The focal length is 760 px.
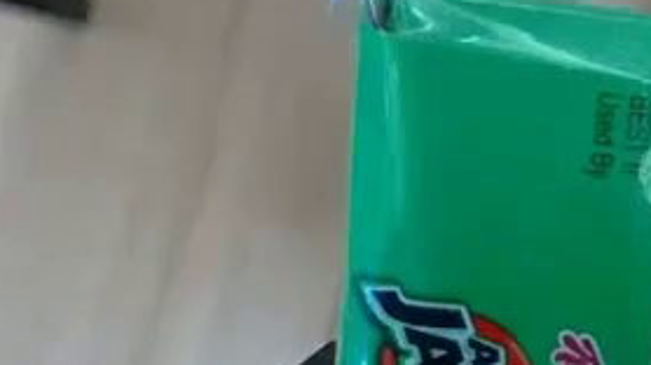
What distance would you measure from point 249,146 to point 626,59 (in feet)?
0.695

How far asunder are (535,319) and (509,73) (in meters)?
0.022

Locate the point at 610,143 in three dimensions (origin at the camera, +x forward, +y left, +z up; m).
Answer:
(0.063, -0.024, 0.003)

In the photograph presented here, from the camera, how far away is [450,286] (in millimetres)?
66

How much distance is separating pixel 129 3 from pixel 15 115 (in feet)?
0.177

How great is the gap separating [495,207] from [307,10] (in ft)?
0.700

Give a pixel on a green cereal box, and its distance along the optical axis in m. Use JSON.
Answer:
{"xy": [523, 356], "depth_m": 0.065}

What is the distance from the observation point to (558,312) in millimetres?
65

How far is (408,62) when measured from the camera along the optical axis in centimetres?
6.6

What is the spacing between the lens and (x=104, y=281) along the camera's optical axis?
269 millimetres

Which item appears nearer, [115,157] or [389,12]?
[389,12]

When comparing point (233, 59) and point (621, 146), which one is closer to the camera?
point (621, 146)

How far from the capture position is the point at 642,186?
0.204 ft

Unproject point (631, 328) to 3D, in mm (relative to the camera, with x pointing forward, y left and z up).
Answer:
(63, -27, -13)

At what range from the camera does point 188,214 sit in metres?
0.269

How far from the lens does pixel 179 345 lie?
26.8 cm

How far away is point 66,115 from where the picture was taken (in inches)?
10.60
